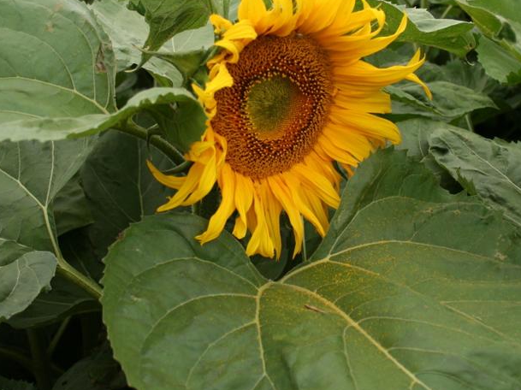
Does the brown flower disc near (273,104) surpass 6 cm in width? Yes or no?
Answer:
Yes.
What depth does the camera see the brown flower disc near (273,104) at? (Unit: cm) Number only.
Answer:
84.6
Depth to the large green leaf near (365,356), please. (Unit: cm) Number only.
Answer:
73.0
